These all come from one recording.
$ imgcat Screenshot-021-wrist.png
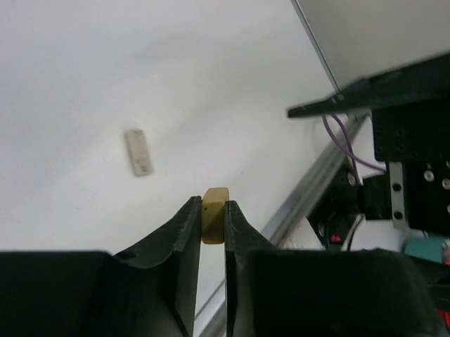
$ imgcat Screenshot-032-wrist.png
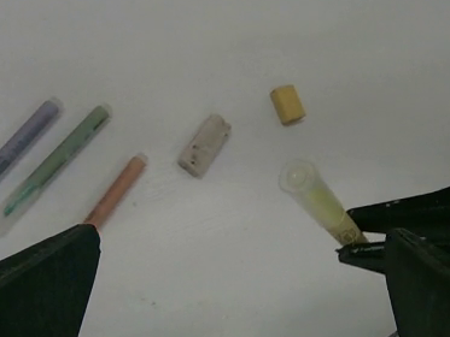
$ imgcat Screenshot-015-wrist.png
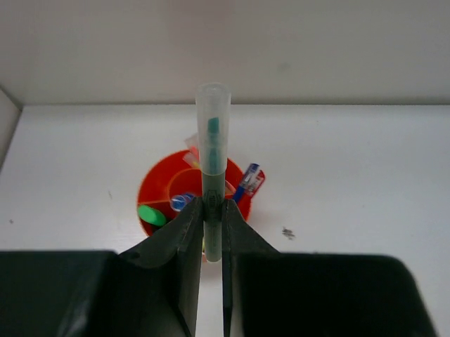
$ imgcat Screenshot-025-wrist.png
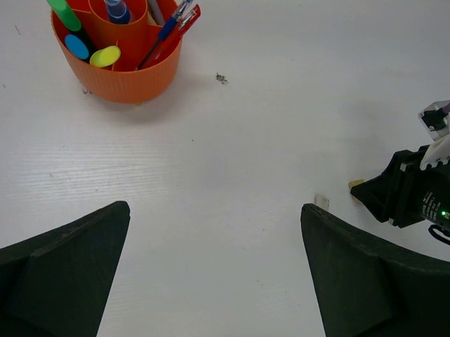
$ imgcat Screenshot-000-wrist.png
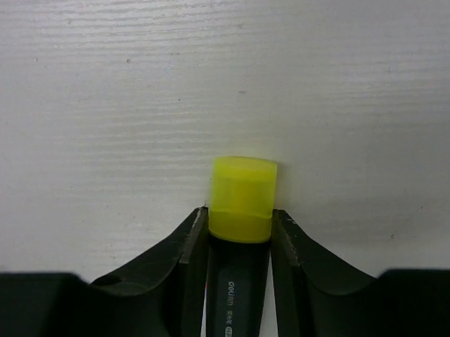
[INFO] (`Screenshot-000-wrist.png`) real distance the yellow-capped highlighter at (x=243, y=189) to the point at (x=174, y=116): 4.4 cm
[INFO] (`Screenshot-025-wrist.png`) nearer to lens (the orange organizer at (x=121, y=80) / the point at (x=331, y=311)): the point at (x=331, y=311)
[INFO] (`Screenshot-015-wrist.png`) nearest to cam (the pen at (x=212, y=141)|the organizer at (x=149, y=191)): the pen
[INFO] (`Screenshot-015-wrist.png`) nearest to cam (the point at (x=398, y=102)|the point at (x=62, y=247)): the point at (x=62, y=247)
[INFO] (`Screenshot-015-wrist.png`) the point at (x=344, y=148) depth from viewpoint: 51.2 cm
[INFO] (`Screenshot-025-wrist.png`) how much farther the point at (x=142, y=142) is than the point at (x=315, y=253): 27.1 cm
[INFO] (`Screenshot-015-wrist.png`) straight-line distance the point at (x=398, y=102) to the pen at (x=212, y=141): 59.8 cm
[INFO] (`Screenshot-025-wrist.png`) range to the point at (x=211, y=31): 47.8 cm
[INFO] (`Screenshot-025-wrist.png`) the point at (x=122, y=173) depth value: 37.7 cm
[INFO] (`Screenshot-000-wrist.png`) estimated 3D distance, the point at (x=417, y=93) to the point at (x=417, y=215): 5.2 cm
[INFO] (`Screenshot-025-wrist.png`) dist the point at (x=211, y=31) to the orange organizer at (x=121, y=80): 22.1 cm
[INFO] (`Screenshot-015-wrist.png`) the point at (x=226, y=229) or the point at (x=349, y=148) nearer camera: the point at (x=226, y=229)
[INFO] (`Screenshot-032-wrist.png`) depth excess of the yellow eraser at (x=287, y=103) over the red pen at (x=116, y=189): 8.7 cm
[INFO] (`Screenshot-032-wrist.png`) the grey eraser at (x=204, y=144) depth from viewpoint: 37.8 cm
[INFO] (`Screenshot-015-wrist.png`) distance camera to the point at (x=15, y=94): 50.2 cm
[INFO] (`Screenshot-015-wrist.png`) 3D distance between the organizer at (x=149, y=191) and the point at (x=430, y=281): 43.4 cm
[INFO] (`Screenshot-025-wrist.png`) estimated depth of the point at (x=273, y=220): 40.7 cm
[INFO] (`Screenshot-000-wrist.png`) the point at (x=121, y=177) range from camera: 15.7 cm
